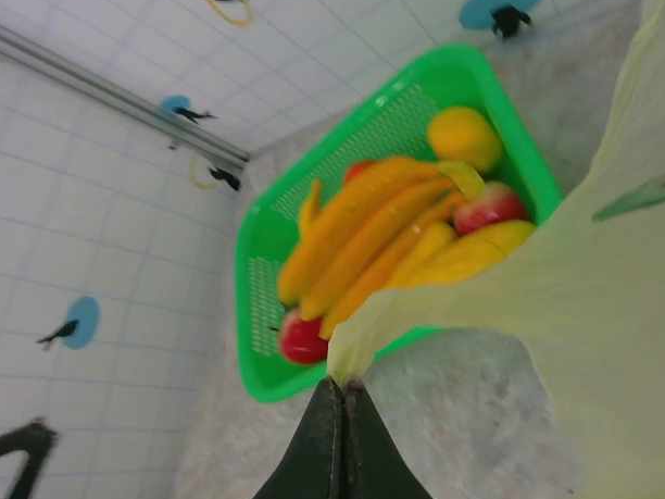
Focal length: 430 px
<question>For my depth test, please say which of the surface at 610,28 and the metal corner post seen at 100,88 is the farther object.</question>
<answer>the metal corner post seen at 100,88</answer>
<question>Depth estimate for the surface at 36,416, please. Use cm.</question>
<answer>I'd estimate 61.8 cm.</answer>
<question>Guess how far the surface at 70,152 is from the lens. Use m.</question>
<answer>It's roughly 0.680 m from the lens.</answer>
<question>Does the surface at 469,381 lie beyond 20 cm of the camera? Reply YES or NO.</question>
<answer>YES.</answer>
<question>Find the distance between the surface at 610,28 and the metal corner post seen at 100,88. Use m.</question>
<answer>Straight line: 0.712 m.</answer>
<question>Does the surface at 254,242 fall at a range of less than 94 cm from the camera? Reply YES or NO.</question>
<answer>YES.</answer>
